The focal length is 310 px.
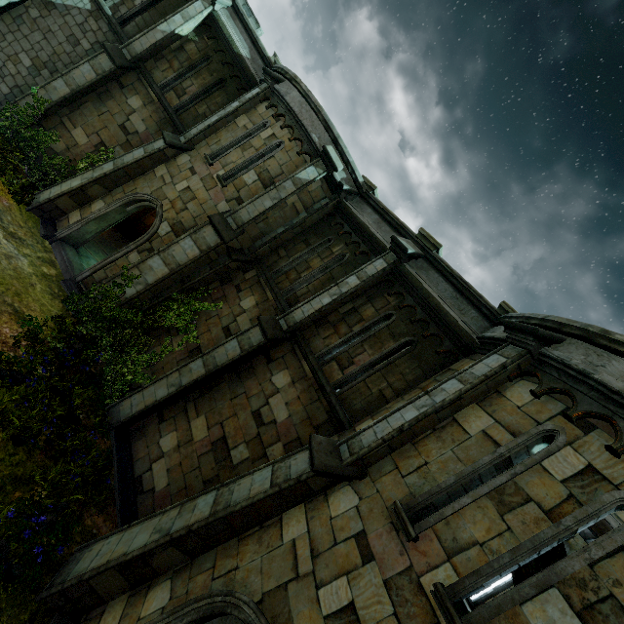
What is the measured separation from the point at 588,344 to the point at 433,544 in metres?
3.87

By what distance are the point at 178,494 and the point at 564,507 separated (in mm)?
7757

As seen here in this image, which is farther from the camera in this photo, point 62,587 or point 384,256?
point 384,256

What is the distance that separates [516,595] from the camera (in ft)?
11.4

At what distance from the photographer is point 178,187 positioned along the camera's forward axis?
11.0 metres

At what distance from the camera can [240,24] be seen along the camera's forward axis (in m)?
12.5

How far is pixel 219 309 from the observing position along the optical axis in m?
10.6

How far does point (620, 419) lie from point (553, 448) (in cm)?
91

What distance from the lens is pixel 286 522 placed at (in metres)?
5.37

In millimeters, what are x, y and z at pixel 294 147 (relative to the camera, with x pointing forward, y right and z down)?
(10836, -593, -5706)

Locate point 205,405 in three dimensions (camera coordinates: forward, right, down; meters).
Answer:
(8.81, -3.02, 2.63)

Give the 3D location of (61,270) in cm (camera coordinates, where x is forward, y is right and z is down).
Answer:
(1072, -859, -142)

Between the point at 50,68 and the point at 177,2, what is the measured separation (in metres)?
5.57

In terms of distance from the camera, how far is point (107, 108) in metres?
12.5

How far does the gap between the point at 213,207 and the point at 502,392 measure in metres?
10.1

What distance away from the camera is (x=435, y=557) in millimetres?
4016

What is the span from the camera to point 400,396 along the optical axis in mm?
7570

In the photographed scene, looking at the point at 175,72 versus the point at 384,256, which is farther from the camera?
the point at 175,72

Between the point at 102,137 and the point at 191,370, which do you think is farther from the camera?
the point at 102,137

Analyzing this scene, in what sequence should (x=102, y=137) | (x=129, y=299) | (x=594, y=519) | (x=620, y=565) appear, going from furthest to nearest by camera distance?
(x=102, y=137) → (x=129, y=299) → (x=594, y=519) → (x=620, y=565)

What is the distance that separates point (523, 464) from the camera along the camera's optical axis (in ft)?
14.0

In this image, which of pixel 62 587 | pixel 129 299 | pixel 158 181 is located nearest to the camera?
pixel 62 587

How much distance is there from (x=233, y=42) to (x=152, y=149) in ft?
18.4
